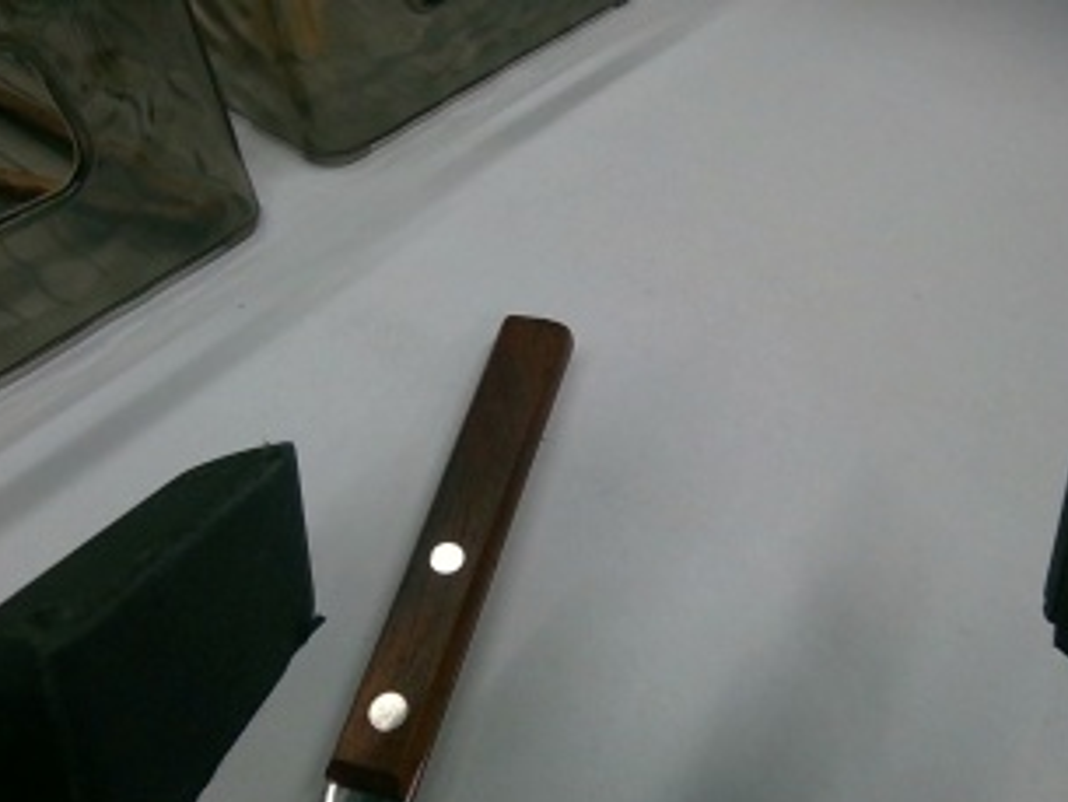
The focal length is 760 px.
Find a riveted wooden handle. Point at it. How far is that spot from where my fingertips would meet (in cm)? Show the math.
Where the fingertips would meet: pixel (674, 470), depth ≈ 11.4 cm
Riveted wooden handle: pixel (390, 730), depth ≈ 11.6 cm
Forward = object depth - fingertip depth = 11.6 - 11.4 = 0.2 cm
Right of the fingertips ≈ -4.3 cm
Down from the fingertips ≈ 4.0 cm
Straight-line distance = √(forward² + right² + down²) = √(0.2² + (-4.3)² + 4.0²) = 5.9 cm
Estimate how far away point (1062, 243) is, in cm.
21.2
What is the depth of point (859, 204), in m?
0.217
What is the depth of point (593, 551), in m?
0.145
